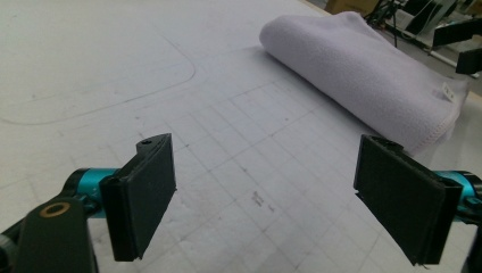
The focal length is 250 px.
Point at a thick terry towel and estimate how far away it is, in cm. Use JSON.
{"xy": [330, 48], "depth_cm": 23.0}
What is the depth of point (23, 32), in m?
0.20
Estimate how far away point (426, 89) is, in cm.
24.0
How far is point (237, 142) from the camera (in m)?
0.17
